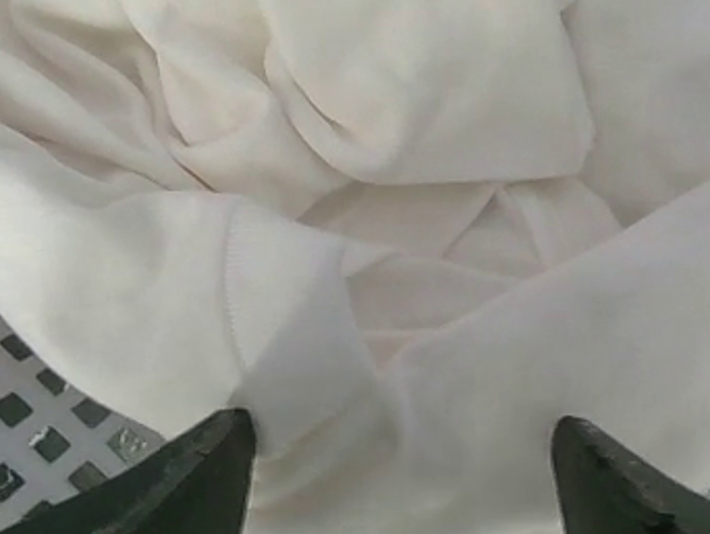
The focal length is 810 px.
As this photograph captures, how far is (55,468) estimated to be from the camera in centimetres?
16.0

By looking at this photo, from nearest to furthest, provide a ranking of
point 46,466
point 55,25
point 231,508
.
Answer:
point 231,508, point 46,466, point 55,25

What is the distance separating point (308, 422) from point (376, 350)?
0.77 inches

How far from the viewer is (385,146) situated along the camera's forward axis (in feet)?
0.55

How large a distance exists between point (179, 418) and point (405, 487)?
4.3cm

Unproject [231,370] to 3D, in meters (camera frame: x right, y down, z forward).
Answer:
(-0.021, 0.018, 0.142)

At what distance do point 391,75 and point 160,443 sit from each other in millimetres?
92

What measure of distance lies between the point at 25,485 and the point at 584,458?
0.10 metres

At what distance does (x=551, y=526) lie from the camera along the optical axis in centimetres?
14.6

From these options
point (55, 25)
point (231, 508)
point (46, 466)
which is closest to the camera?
point (231, 508)

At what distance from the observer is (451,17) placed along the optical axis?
16.6cm

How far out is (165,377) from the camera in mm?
146

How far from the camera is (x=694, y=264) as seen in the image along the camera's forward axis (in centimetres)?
14.2

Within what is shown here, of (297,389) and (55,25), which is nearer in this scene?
(297,389)

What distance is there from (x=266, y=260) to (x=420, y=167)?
44 millimetres

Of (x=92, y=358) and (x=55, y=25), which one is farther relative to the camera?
(x=55, y=25)

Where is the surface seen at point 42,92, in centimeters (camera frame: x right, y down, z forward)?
(-6.0, -3.3, 16.3)

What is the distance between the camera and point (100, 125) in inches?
6.67

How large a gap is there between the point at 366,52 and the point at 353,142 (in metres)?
0.02

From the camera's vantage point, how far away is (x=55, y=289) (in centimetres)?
14.8

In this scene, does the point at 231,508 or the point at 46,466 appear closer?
the point at 231,508

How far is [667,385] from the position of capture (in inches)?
5.61

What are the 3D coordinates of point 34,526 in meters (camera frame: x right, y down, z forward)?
(-0.036, 0.029, 0.092)
